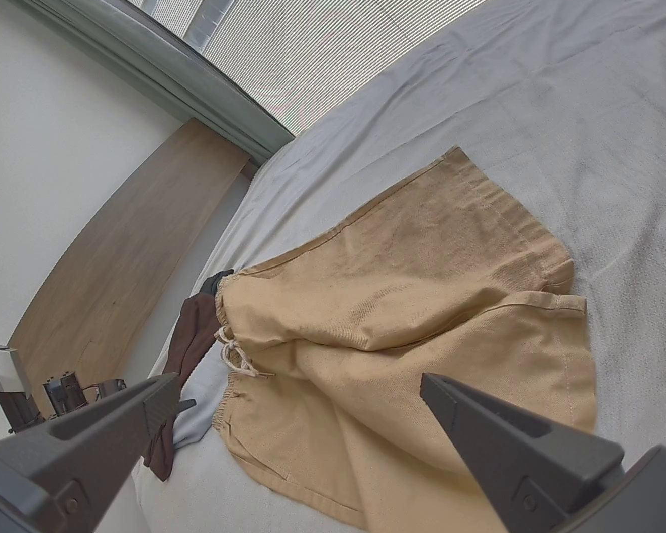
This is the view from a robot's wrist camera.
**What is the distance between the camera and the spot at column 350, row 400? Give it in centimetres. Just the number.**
18.5

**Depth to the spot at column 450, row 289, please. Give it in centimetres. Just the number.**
22.0

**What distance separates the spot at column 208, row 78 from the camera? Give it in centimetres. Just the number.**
93.0

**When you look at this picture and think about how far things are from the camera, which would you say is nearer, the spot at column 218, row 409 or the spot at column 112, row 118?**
spot at column 218, row 409

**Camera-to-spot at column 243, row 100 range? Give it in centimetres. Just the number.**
103.4

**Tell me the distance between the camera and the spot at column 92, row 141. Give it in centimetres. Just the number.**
77.5

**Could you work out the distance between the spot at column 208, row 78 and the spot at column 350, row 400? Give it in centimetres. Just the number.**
134.3

